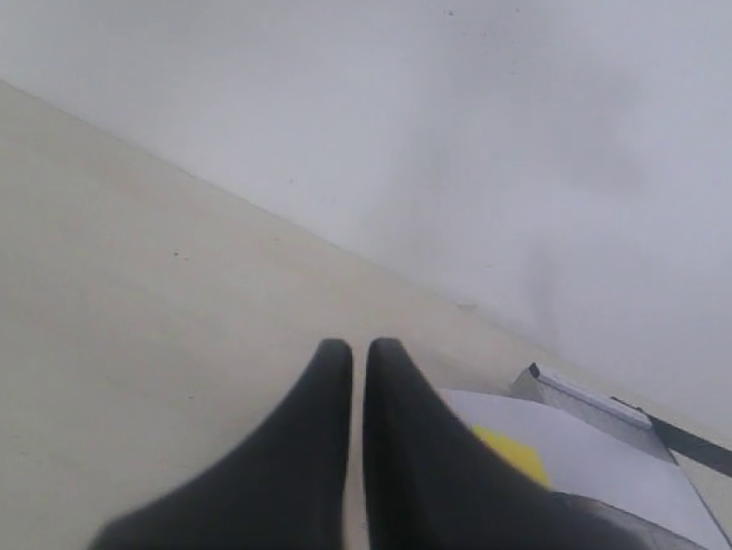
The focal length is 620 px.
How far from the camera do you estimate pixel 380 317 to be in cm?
64.7

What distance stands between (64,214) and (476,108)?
0.412 m

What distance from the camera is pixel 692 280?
30.95 inches

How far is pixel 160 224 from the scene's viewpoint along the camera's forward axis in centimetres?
55.7

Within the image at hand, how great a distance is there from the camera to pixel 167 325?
0.451 m

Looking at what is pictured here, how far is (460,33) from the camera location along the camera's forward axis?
0.612m

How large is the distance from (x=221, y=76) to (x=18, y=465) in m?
0.428

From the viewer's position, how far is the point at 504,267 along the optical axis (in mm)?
763

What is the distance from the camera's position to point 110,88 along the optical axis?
0.620 metres

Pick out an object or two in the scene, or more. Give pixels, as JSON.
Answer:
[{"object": "cube", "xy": [511, 451]}]

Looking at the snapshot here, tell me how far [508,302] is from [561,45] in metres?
0.317

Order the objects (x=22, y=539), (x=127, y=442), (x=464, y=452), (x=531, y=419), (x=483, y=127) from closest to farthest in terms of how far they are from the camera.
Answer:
1. (x=464, y=452)
2. (x=22, y=539)
3. (x=127, y=442)
4. (x=531, y=419)
5. (x=483, y=127)

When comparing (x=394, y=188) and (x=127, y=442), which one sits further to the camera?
(x=394, y=188)

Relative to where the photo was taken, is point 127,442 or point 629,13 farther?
point 629,13

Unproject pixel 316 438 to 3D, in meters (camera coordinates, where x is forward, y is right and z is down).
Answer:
(0.079, -0.006, 0.020)

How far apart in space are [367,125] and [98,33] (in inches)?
10.92

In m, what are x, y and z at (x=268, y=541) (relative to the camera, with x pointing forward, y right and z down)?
(0.054, -0.008, 0.022)

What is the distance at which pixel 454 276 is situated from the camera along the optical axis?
0.765m
